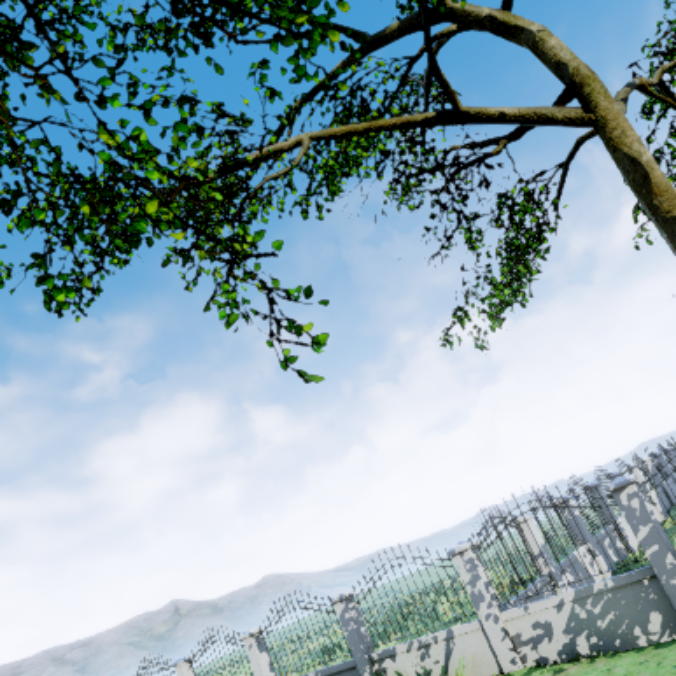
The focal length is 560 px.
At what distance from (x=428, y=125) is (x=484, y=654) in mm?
15585

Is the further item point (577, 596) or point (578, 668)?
point (577, 596)

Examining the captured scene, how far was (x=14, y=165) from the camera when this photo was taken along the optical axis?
16803 mm

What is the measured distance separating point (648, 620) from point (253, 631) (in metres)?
9.03

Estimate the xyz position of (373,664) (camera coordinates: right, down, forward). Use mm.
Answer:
(755, 6890, 11048)

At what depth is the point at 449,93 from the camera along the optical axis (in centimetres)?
1837

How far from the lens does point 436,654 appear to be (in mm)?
10219

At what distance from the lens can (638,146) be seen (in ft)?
53.6

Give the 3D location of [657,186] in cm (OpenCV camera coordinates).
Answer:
(877, -402, 1586)

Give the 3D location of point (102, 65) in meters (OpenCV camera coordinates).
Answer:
(-3.62, -4.10, 9.17)

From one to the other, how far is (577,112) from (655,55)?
13700mm

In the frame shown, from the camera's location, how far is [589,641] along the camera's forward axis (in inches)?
340

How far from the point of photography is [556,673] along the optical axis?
26.8 feet

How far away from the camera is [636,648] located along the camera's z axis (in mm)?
8105

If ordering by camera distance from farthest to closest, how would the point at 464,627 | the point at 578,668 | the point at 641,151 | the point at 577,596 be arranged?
1. the point at 641,151
2. the point at 464,627
3. the point at 577,596
4. the point at 578,668

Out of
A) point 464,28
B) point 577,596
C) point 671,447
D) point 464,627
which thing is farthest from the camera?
point 671,447

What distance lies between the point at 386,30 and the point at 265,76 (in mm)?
12201

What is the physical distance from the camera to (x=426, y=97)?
2945 centimetres

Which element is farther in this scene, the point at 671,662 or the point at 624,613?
the point at 624,613

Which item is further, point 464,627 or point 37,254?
point 464,627

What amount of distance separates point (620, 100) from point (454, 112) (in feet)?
18.4

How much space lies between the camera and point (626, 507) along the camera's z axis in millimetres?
8442

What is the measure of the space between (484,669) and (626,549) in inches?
371
